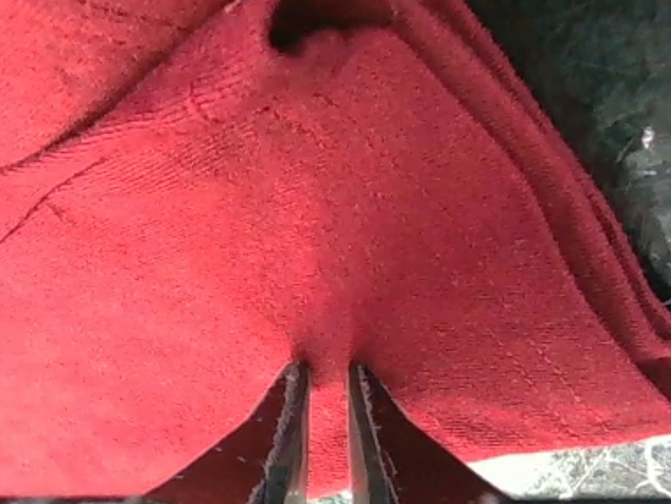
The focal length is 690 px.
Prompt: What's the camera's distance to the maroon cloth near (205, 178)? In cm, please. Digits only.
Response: 11.6

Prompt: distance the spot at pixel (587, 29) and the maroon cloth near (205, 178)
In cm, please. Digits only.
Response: 6.2

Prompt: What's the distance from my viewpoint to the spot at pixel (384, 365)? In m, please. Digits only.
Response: 0.136

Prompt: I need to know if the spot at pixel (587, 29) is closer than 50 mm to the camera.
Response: no

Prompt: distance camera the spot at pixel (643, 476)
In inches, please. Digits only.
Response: 5.8

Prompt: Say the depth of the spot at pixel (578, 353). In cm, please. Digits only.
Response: 11.9

